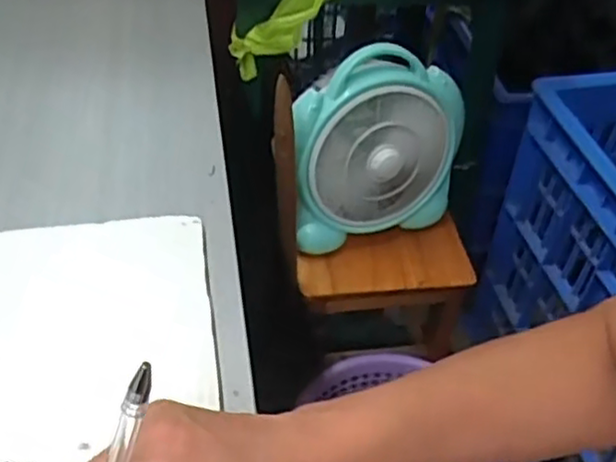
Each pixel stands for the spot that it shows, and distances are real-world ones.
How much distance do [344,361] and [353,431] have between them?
62.5cm

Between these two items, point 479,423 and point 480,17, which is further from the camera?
point 480,17

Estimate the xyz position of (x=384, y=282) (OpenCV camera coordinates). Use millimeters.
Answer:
(94, 63, 853)

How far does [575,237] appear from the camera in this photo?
86.5 centimetres

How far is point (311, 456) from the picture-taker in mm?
318

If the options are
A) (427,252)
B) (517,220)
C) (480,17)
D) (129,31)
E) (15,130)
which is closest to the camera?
(15,130)

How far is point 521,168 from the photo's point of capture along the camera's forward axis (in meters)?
0.96

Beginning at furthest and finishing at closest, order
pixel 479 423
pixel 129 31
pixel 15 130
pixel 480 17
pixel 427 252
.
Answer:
pixel 480 17
pixel 427 252
pixel 129 31
pixel 15 130
pixel 479 423

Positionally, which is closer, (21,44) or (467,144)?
(21,44)

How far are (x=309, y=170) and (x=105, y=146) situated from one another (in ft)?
1.07

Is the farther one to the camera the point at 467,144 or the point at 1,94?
the point at 467,144

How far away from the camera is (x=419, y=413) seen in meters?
0.35

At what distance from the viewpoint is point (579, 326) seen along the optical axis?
409 mm

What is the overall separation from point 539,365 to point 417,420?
8.9 centimetres

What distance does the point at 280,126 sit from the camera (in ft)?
2.19

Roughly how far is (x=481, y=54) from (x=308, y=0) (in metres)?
0.64

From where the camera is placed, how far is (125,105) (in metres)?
0.55

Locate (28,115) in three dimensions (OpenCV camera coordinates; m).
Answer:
(-0.214, -0.089, 0.529)

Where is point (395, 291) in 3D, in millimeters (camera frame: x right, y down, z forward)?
(107, 74, 853)

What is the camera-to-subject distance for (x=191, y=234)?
47.0cm

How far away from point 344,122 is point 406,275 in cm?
20.2

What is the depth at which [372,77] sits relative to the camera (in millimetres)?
777

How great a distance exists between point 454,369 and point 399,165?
46.7cm
